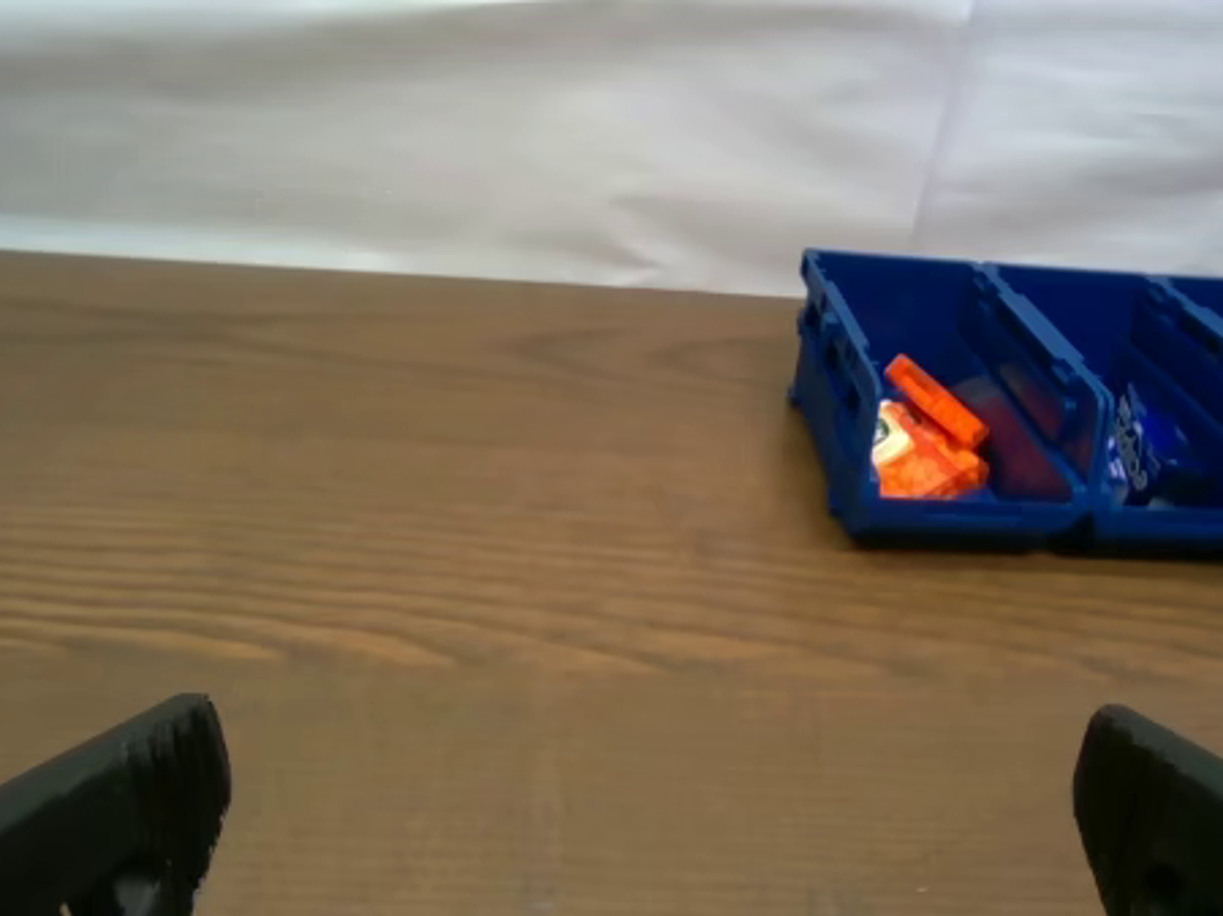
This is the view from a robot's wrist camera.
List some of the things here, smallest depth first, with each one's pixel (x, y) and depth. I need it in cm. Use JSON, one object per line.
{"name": "blue plastic bin", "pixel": [1039, 400], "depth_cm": 39.5}
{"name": "orange snack package", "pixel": [911, 458], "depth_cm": 40.5}
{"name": "dark blue snack package", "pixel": [1153, 463], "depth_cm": 42.2}
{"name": "orange snack package", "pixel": [933, 400], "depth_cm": 43.4}

